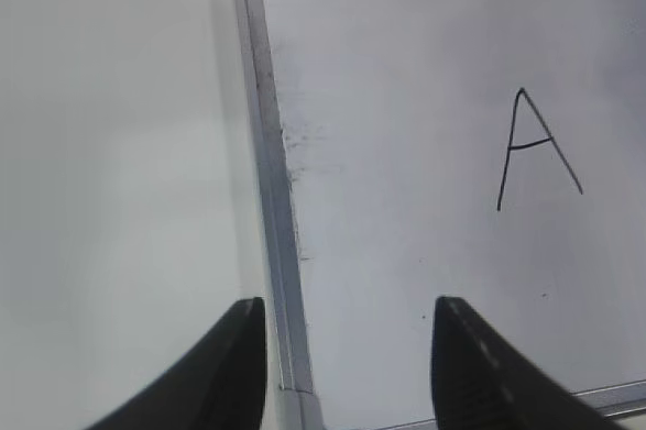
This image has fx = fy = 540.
[request] what's the forward distance to the white board at pixel column 407, row 47 from the fingertips along the gripper's pointing direction
Use cm.
[reply] ~26.6 centimeters.
[request] For this frame, decide whether the end effector is aligned with the white board at pixel column 407, row 47 to within 4 centimeters. Return a boolean.
[reply] False
